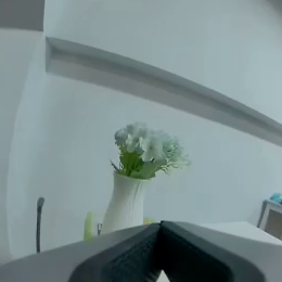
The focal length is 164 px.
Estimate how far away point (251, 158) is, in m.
1.333
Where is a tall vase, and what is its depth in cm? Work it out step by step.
Position in the image: (126, 201)
Opposite edges: (110, 202), (143, 209)
Apparent size = √((143 - 110)² + (209 - 202)²) = 34 px
Physical size ≈ 6.7 cm
Distance = focal length · physical size / apparent size = 164 · 6.7 / 34 = 32.3 cm
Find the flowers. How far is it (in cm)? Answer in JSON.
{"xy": [147, 149], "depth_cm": 26.8}
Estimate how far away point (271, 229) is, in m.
1.593
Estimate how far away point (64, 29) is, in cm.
67.2
